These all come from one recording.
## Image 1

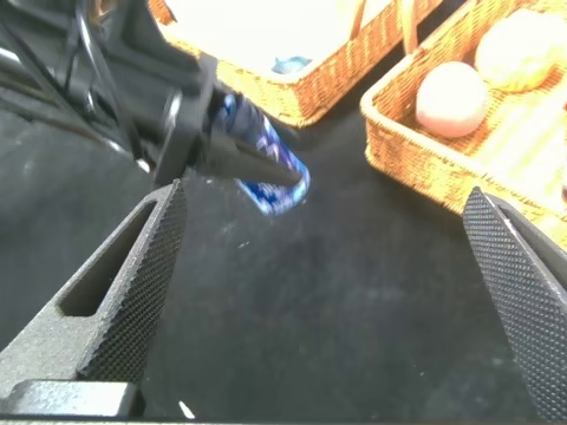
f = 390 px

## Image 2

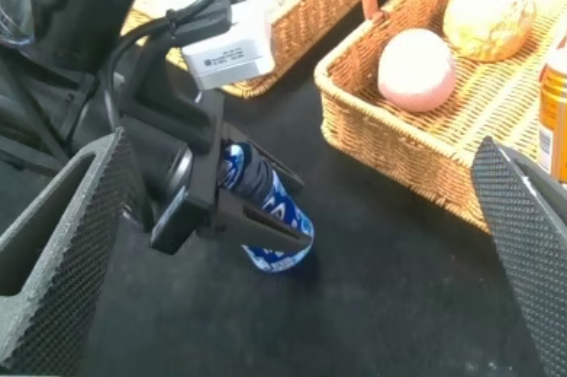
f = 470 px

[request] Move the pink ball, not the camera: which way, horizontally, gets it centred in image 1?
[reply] Left
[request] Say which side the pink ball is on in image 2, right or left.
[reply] Right
